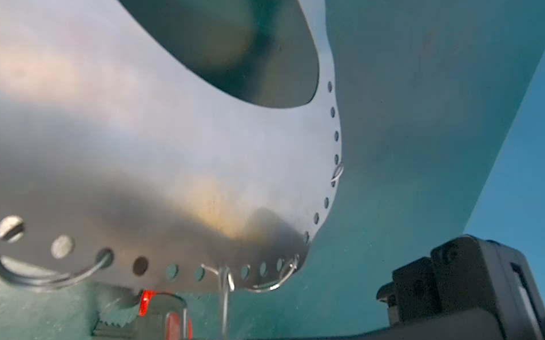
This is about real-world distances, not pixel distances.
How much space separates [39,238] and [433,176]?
35.1 cm

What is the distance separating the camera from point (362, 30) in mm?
193

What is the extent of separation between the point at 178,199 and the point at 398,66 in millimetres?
173

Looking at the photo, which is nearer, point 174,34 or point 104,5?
point 104,5

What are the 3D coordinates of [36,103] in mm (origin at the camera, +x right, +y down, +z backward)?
(-51, -13, -75)

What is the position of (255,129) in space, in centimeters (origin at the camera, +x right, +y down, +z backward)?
(-0.7, -1.3, -13.0)

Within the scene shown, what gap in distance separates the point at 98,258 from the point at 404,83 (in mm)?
210

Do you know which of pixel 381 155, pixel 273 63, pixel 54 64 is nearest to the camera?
pixel 54 64

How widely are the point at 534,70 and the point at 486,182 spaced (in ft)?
0.48

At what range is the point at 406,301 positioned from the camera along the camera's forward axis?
0.17 m

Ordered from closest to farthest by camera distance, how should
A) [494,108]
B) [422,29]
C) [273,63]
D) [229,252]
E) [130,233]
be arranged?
[130,233] → [229,252] → [273,63] → [422,29] → [494,108]

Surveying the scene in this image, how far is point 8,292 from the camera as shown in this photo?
10.8 cm

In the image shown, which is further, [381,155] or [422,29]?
[381,155]

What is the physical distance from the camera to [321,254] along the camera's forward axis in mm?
265

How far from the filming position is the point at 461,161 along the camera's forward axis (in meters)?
0.42

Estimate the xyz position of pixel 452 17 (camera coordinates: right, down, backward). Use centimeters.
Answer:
(11.4, -9.3, -26.3)

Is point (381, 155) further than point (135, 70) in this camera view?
Yes

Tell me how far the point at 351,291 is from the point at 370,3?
0.23 m

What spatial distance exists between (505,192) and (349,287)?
342mm

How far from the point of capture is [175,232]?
0.12m

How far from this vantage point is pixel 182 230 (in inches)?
4.57

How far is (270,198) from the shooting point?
0.14 meters

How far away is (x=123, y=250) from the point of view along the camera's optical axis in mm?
103
